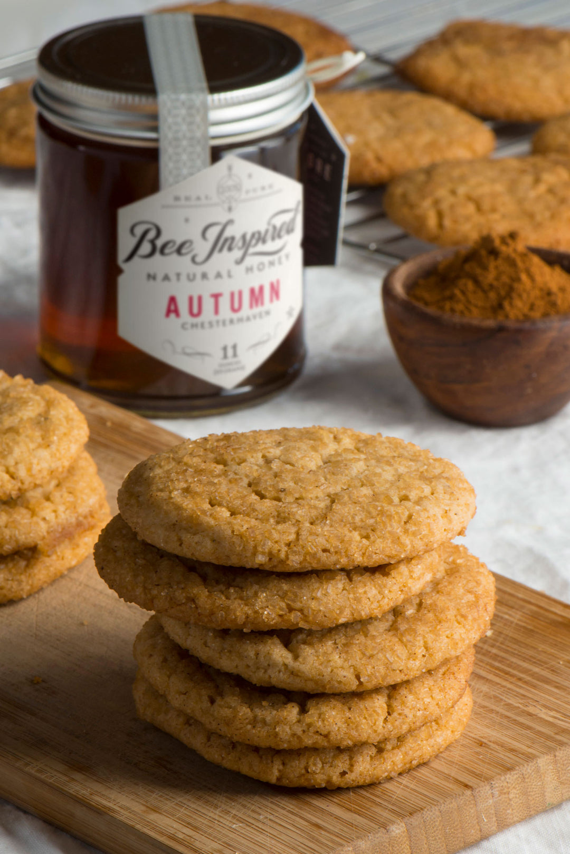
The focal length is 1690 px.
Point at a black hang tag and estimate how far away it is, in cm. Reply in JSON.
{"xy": [323, 188], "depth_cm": 50.0}
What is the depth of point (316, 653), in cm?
33.9
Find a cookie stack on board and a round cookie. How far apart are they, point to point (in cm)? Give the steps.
Cookie stack on board: at (300, 601), depth ~ 33.5 cm
Round cookie: at (296, 498), depth ~ 34.5 cm
Gap in the image plane ~ 2.0 cm
Depth gap = 34.5 - 33.5 = 1.0 cm
Total distance = sqrt(gap in the image plane**2 + depth gap**2) = sqrt(2.0**2 + 1.0**2) = 2.2 cm
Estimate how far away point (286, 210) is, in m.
0.455
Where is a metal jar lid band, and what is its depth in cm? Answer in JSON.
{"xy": [143, 108], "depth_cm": 42.8}
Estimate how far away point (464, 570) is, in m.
0.364
